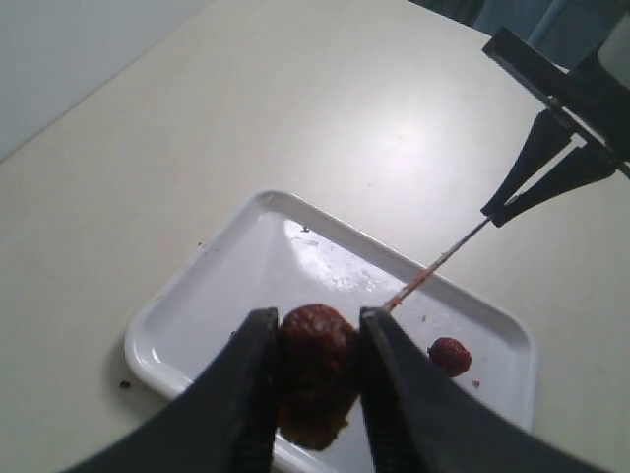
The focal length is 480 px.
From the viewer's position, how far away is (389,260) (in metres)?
0.406

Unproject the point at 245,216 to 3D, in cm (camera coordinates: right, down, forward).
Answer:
(-5.5, 0.2, 39.4)

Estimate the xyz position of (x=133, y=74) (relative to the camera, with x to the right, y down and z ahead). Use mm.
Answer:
(-179, -140, 488)

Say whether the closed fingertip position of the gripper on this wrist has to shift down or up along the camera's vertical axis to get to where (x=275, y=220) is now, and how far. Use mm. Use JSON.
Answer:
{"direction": "up", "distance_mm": 27}

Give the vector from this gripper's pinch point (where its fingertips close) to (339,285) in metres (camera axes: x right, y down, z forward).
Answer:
(0.019, 0.023, 0.256)

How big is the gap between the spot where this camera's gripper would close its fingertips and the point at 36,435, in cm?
22.0

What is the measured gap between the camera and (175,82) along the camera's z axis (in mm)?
498

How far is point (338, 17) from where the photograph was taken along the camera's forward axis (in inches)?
27.69

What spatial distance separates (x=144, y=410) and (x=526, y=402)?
259mm

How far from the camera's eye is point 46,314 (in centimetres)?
30.4

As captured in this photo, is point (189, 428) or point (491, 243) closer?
point (189, 428)

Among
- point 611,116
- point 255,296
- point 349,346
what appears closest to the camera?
point 349,346

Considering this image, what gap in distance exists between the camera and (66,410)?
0.271 meters

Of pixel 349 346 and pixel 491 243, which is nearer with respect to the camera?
pixel 349 346

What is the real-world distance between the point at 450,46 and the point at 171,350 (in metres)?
0.625

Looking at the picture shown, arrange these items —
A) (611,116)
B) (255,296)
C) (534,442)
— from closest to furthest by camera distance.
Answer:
(534,442) → (611,116) → (255,296)

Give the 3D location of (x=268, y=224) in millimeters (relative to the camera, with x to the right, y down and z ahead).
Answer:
(-37, 8, 397)

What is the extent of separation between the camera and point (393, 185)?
47.9 centimetres

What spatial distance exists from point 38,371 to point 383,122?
1.338 feet

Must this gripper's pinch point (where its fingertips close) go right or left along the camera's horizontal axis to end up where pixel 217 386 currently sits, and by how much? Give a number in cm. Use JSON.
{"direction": "left", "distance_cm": 1.8}

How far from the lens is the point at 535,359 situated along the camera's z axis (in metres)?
0.375

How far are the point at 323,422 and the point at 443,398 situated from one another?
0.132 feet

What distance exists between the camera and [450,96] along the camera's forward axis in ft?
2.085

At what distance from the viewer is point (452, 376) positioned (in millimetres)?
341

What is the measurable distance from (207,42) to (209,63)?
0.141 ft

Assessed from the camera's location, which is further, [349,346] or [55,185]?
[55,185]

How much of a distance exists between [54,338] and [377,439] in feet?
0.856
